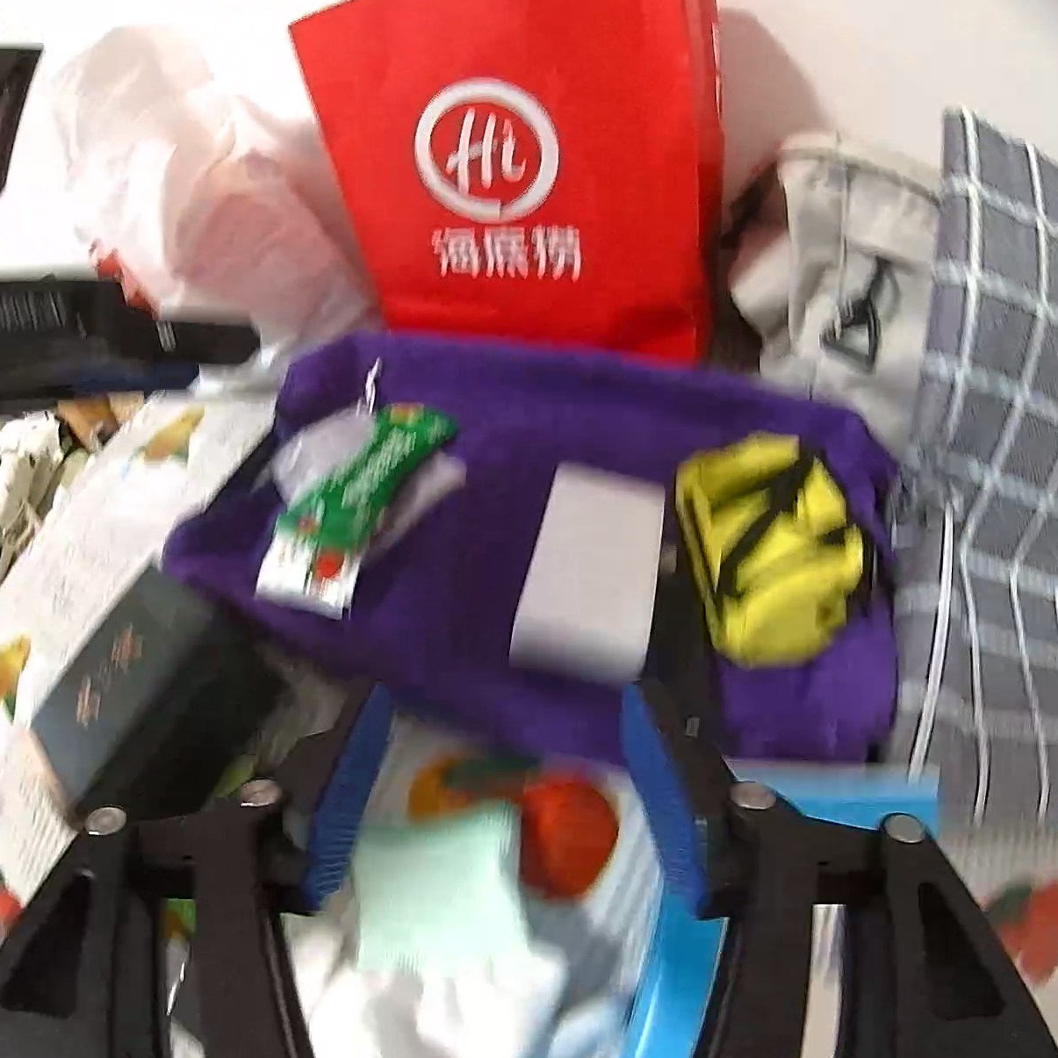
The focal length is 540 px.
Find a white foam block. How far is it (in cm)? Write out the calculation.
Pixel: (590, 586)
Edge pixels: (531, 561), (655, 587)
Size in pixels = √((655 − 531)² + (587 − 561)²) = 127 px
Actual size ≈ 4.9 cm
Distance = focal length × actual size / size in pixels = 540 × 4.9 / 127 = 20.8 cm
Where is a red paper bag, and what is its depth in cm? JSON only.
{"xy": [521, 118], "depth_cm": 21.1}
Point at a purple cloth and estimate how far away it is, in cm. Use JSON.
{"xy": [429, 622], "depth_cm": 24.5}
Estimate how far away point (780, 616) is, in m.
0.19
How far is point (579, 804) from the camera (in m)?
0.19
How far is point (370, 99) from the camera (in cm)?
22.2
